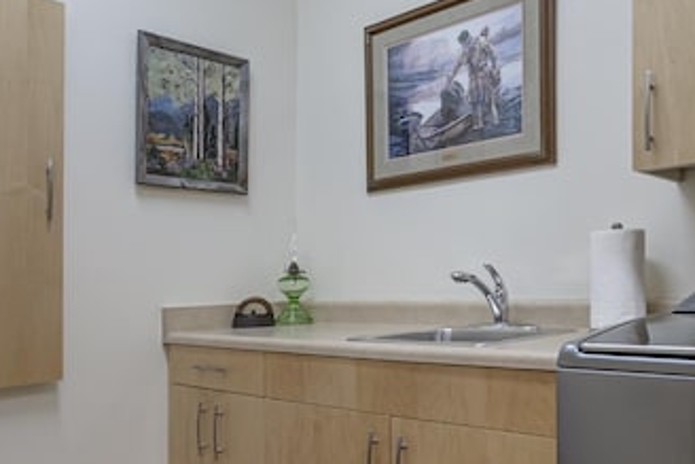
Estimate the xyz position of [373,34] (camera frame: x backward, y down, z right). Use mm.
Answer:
(-2767, -766, 115)

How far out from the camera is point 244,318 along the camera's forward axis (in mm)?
2703

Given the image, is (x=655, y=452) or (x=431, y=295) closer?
(x=655, y=452)

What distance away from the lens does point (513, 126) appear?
2.25 metres

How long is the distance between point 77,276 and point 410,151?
1244 millimetres

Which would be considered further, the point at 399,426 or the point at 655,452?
the point at 399,426

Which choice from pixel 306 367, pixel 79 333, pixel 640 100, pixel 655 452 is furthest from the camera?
pixel 79 333

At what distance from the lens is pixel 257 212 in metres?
2.92

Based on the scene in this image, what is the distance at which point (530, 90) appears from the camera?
221 cm

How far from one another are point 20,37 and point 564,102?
1.71 metres

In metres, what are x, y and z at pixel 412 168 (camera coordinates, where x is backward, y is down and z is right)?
(-2.58, -0.23, 0.25)

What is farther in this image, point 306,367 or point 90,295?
point 90,295

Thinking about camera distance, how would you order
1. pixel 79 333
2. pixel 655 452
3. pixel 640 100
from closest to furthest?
pixel 655 452 → pixel 640 100 → pixel 79 333

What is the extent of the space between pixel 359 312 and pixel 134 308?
0.84 m

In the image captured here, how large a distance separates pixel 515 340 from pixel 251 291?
4.40ft

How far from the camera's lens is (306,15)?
10.2 feet

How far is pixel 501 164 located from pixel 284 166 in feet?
3.60

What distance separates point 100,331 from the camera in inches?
96.1

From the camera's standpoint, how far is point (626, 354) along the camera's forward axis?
112 cm

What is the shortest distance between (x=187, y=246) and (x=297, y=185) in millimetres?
612

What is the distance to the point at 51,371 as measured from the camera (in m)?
2.28

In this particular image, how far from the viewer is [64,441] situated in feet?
7.66

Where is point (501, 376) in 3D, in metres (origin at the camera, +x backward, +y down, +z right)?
(-1.52, 0.33, 0.36)
